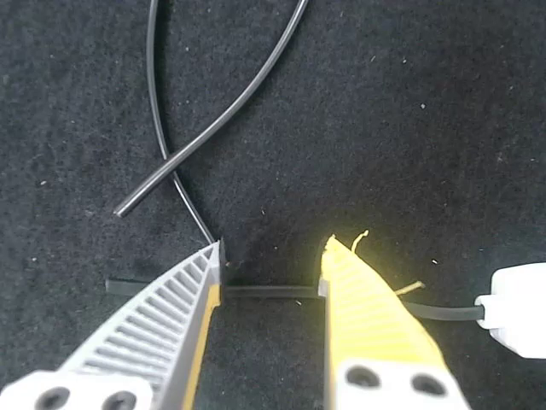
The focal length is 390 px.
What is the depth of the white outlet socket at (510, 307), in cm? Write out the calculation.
Actual span ≈ 2.9 cm
Endpoints: (510, 267), (510, 349)
Span in the image = 349 - 267 = 82 px
Depth = focal length × actual span / span in the image = 390 × 2.9 / 82 = 13.8 cm
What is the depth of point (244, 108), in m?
0.140
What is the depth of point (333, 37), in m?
0.140
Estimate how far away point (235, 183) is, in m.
0.141
